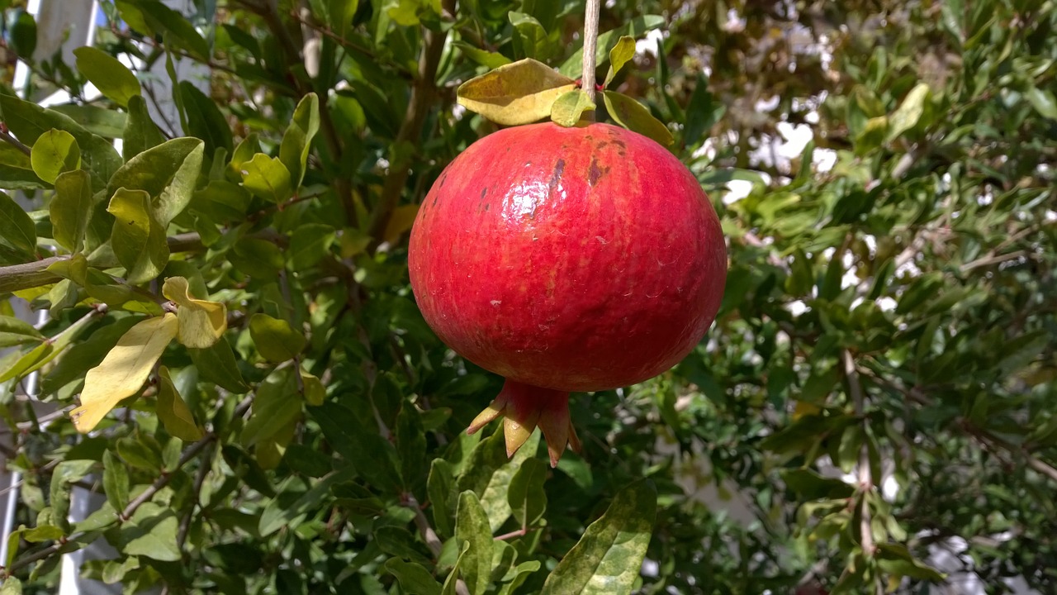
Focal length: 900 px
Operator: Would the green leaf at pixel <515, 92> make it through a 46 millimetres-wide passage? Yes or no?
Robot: yes
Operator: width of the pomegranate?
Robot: 84 millimetres
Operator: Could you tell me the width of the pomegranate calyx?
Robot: 29 millimetres
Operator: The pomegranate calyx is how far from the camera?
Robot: 284 millimetres
